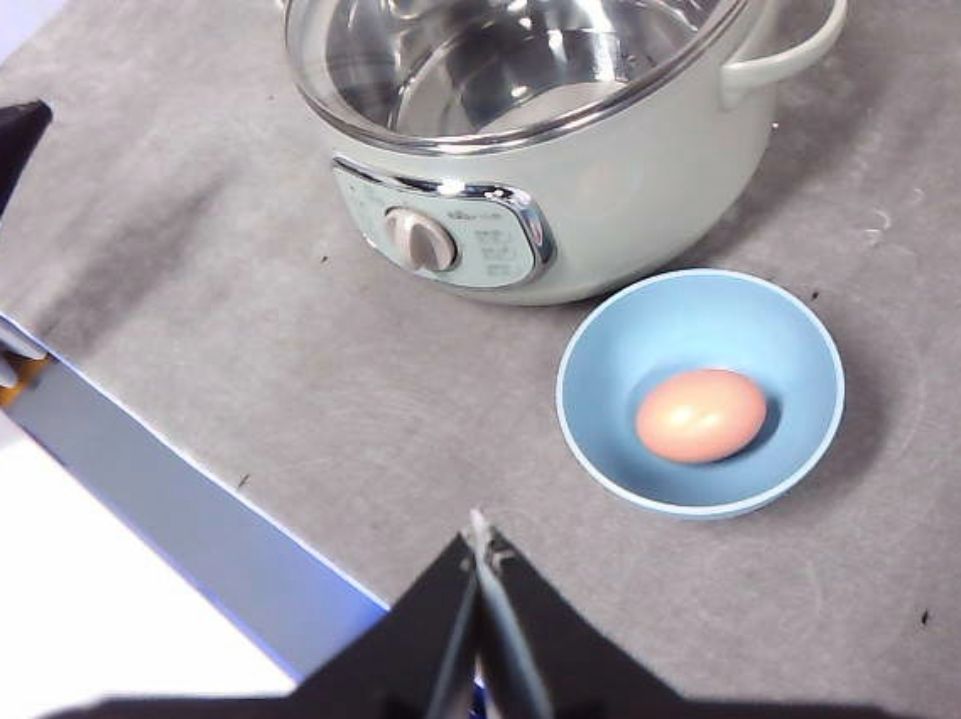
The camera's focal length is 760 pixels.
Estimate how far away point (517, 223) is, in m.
0.344
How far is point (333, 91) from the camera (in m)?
0.376
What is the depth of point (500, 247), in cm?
35.9
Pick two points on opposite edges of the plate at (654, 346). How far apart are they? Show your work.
Real size: about 11.9 cm
Opposite edges: (556, 393), (843, 393)
Size in the image = 843 - 556 = 287 px
